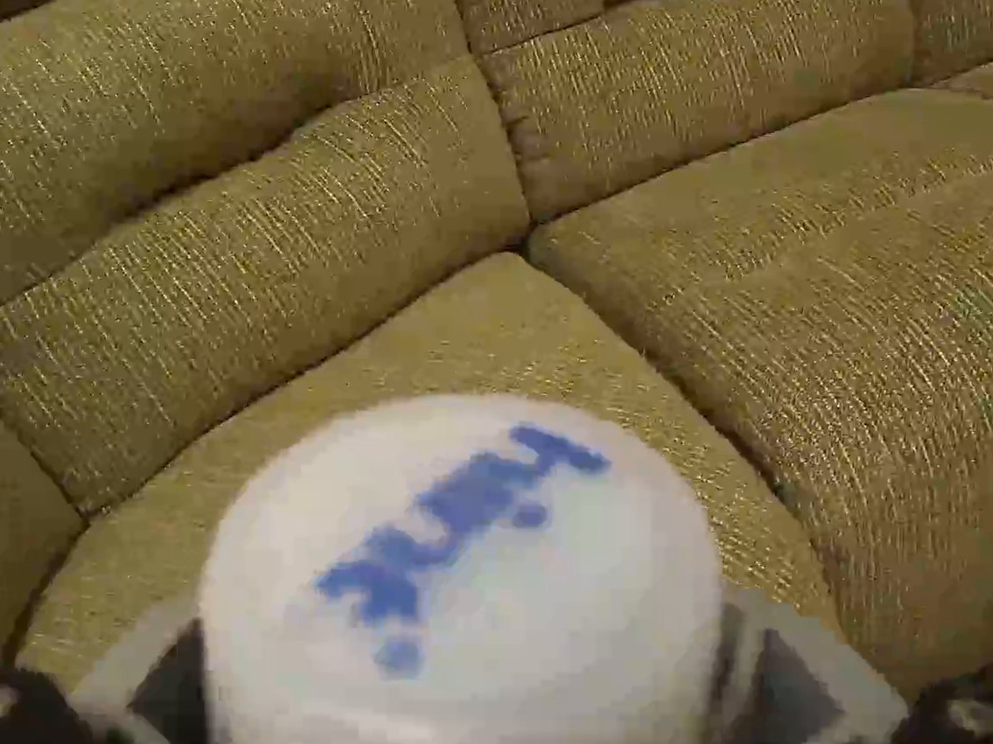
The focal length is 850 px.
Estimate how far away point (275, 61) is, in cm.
80.0
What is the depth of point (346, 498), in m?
0.09
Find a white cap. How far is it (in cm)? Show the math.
Position in the image: (456, 602)
Edge pixels: (205, 567), (706, 705)
Span in the image = √((706 - 205)² + (705 - 567)²) = 520 px
True span ≈ 5.2 cm
Distance = focal length · true span / span in the image = 850 · 5.2 / 520 = 8.5 cm
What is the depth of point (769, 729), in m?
0.09
